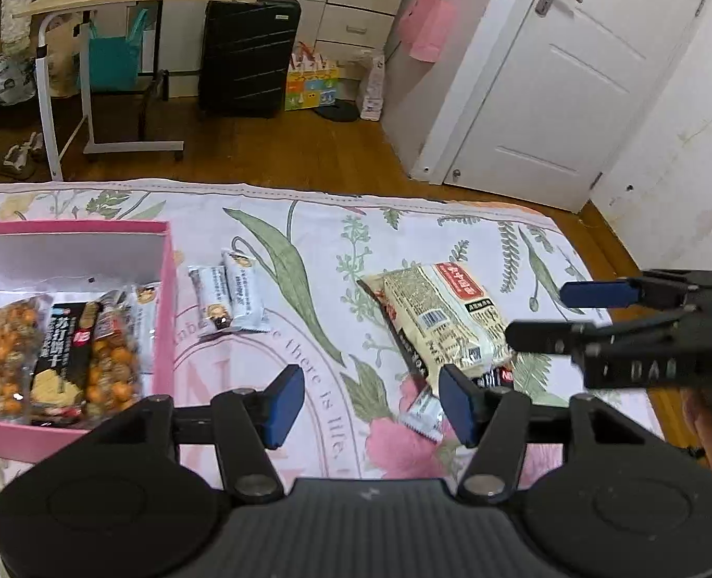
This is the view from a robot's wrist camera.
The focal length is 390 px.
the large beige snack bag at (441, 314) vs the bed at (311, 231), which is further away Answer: the bed
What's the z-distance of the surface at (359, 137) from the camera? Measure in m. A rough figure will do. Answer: 1.62 m
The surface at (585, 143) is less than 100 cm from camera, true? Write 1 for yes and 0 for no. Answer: 0
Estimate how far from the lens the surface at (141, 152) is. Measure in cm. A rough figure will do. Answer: 119 cm
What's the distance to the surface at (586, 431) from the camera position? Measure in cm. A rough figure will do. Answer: 7 cm
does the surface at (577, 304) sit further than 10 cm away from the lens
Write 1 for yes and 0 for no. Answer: 1
